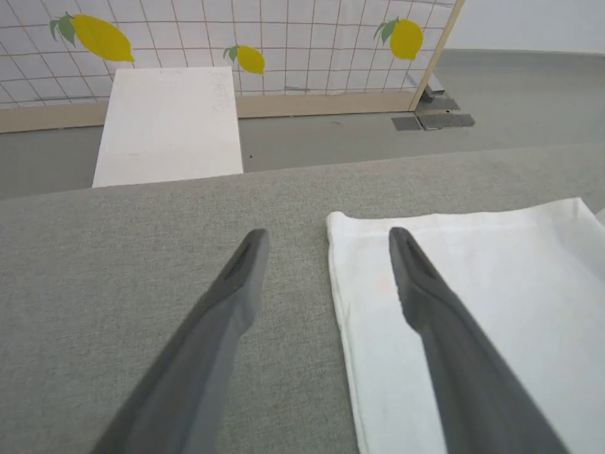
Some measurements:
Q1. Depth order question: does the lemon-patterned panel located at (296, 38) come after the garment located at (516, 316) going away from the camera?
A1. Yep.

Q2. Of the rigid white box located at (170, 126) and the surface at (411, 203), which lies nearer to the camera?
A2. The surface at (411, 203), it seems.

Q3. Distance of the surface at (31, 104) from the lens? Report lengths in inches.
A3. 24.0in from the camera.

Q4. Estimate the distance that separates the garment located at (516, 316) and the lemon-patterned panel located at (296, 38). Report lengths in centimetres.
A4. Roughly 61.1cm.

